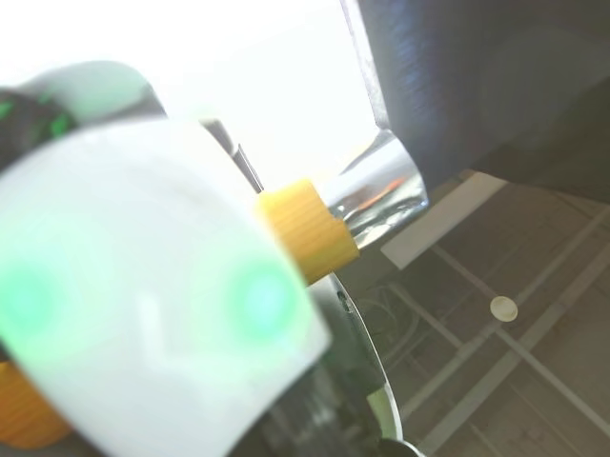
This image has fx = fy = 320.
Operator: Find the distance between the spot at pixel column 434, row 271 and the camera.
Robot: 2293 millimetres
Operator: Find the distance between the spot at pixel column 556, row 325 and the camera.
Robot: 1940 millimetres
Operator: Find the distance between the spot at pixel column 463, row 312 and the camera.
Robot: 2142 millimetres
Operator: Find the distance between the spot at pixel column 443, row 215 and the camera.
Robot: 2144 millimetres
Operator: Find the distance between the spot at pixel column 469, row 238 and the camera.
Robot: 2316 millimetres
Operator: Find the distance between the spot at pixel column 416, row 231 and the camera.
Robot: 2112 millimetres
